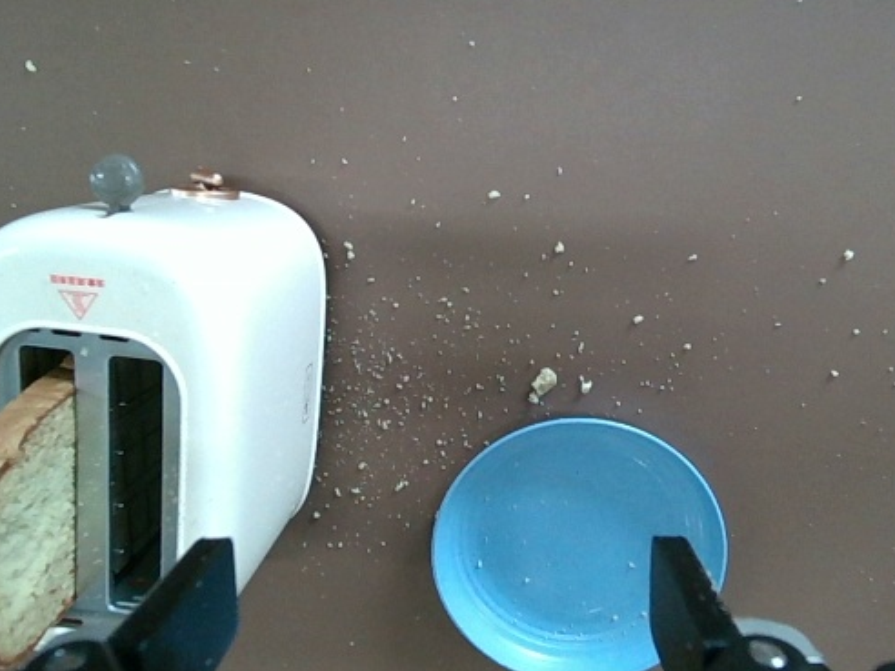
Suppose a robot drags the toaster a little to the right. Relative to the image, is that toward the centre or away from the centre?
Answer: toward the centre
Starting from the middle of the photo, should the arm slide right or left to avoid the toaster?
Answer: right
